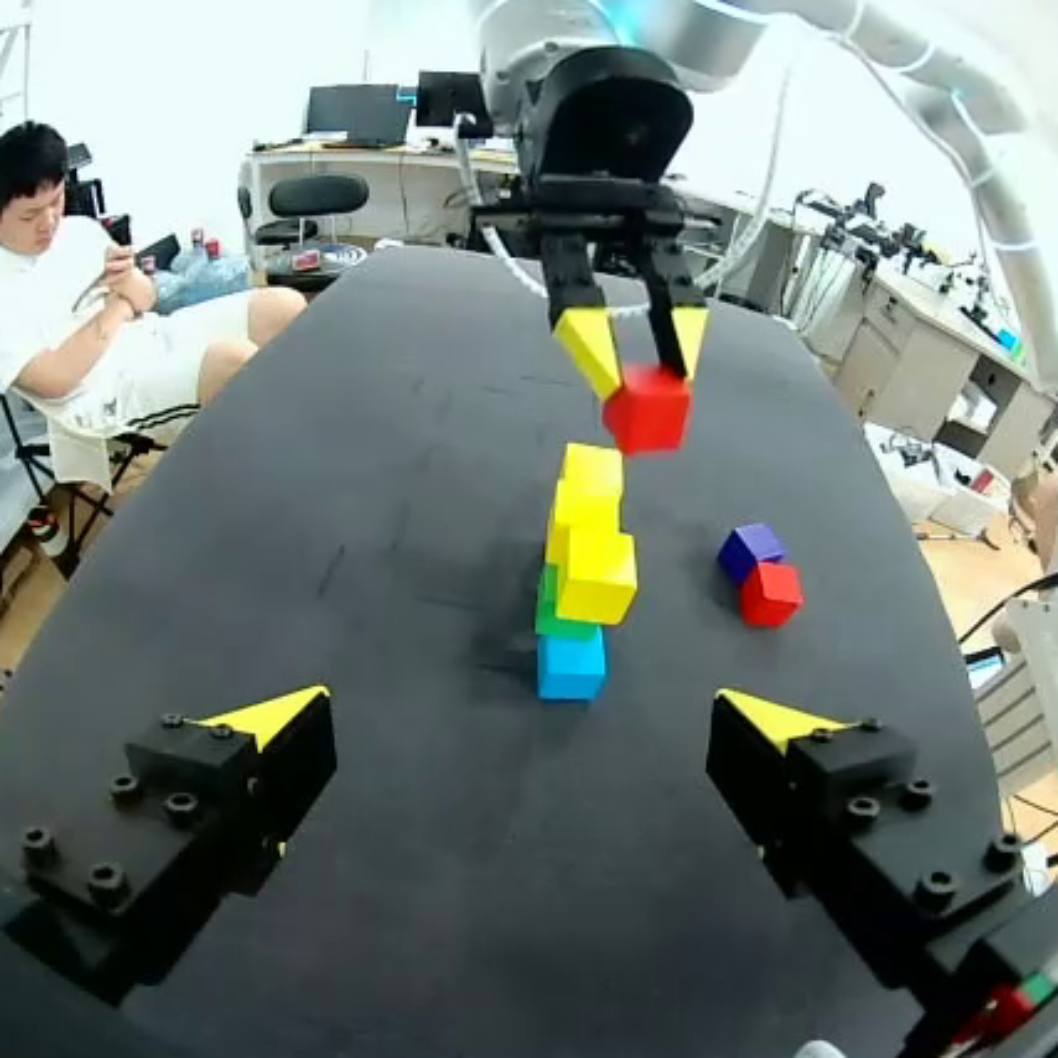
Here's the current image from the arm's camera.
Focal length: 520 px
Using a camera frame where z increases straight out from the lens, is the z value of the red cube at pixel 647,410 smaller than that of the purple cube at pixel 751,543?
A) yes B) no
A
To have a horizontal scan of the image reach the purple cube at pixel 751,543 before the blue cube at pixel 571,662, should it begin at the left or right edge?
A) right B) left
A
Cropping slivers off the image's upper edge, which object is lost sooner, the red cube at pixel 647,410 or the yellow cube at pixel 598,583?
A) the yellow cube B) the red cube
B
